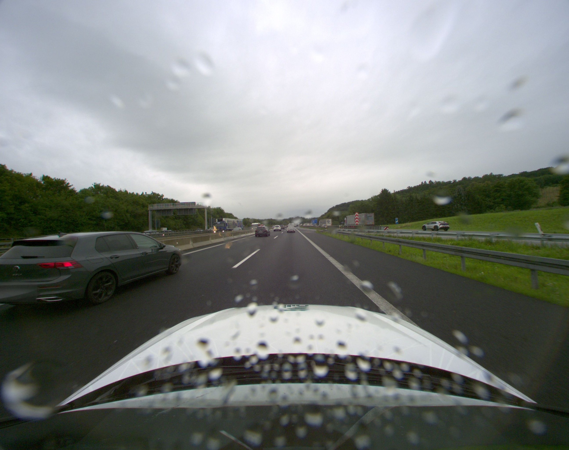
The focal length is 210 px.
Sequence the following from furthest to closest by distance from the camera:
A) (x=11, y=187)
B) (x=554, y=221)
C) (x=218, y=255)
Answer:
(x=11, y=187), (x=554, y=221), (x=218, y=255)

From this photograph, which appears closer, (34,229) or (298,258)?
(298,258)

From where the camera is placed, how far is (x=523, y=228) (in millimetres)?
27417

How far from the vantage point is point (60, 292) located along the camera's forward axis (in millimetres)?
3594

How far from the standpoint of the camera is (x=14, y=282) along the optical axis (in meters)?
3.05

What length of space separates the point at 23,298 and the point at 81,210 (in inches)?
2234

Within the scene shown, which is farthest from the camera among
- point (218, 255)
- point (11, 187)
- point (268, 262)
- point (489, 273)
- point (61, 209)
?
point (61, 209)

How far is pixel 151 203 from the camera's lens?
236ft

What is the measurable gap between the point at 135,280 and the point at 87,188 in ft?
224

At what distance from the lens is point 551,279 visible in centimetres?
563

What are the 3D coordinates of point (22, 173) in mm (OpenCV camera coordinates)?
(-48880, -9039, 39127)

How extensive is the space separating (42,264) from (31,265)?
0.17 meters

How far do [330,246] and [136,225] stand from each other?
62.7 m

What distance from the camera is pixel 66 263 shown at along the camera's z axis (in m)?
3.72

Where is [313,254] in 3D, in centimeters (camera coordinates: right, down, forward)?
(131, 158, 1105)

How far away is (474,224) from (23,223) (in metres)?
75.5

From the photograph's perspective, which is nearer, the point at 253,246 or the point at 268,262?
the point at 268,262

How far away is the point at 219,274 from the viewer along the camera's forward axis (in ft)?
22.1

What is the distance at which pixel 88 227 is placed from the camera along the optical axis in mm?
45427

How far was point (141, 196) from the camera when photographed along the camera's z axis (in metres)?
71.9

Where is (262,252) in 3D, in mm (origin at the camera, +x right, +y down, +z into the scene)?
(-1480, 1618, 12013)

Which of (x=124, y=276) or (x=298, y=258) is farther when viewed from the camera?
(x=298, y=258)

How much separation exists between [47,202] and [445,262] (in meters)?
58.1
